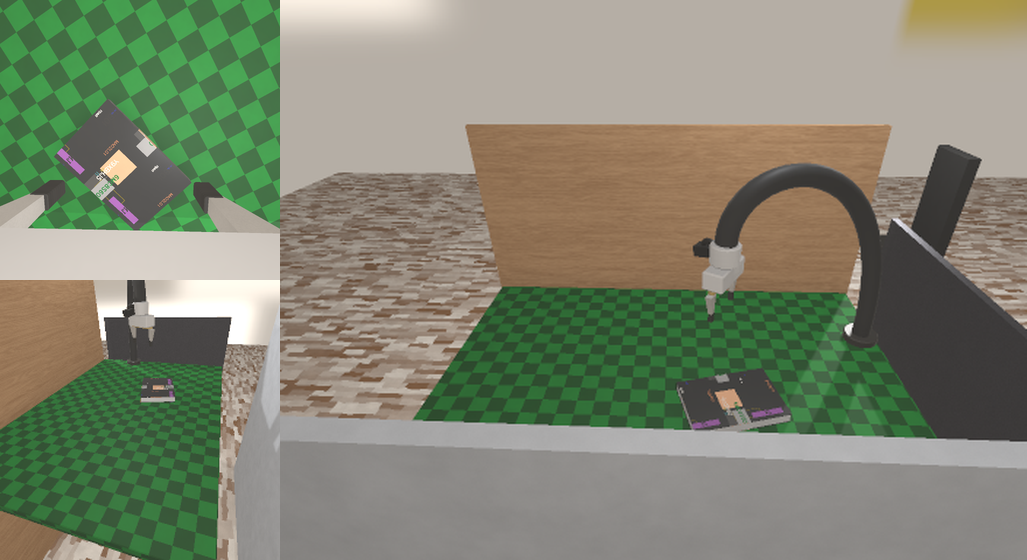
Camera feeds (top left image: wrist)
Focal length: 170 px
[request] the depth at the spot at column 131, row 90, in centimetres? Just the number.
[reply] 32.8
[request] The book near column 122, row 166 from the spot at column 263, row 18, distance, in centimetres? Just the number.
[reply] 36.3
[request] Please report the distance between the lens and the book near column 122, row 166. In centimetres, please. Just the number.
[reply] 32.9
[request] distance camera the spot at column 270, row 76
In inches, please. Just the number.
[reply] 12.4
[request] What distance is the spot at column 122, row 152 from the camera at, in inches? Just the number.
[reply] 12.8
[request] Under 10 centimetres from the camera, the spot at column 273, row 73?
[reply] Nope.
